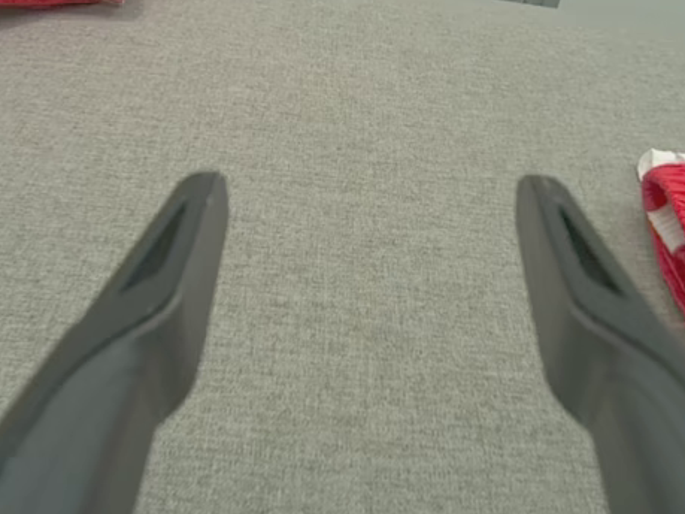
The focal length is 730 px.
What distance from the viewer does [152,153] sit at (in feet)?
0.915

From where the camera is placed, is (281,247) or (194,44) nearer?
(281,247)

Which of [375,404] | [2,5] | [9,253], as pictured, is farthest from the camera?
[2,5]

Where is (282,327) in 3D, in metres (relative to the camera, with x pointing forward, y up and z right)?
(0.230, -0.021, -0.018)

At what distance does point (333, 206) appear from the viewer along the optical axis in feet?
0.883

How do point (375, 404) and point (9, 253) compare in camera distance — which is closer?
point (375, 404)

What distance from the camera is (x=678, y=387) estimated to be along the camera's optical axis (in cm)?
7.2

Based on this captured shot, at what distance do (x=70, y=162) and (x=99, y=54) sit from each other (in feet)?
0.270

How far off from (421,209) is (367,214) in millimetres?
21

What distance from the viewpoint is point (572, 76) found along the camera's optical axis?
36.9cm

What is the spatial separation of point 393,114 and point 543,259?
0.770 feet

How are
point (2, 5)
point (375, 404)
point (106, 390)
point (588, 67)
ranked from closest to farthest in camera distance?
1. point (106, 390)
2. point (375, 404)
3. point (2, 5)
4. point (588, 67)

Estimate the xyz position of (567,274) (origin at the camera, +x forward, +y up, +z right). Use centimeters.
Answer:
(8.5, -0.2, 2.6)

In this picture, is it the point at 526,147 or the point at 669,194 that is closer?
the point at 669,194

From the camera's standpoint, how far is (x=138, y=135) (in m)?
0.286

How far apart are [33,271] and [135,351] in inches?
6.88

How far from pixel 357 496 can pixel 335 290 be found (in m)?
0.067

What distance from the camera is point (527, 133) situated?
319mm

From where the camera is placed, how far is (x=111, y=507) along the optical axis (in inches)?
2.84

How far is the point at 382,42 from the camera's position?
0.372 metres

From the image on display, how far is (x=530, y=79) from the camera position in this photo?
1.180 feet

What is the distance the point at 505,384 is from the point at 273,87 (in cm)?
16.9

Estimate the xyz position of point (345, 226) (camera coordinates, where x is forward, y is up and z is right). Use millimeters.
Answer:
(263, 12, 1)
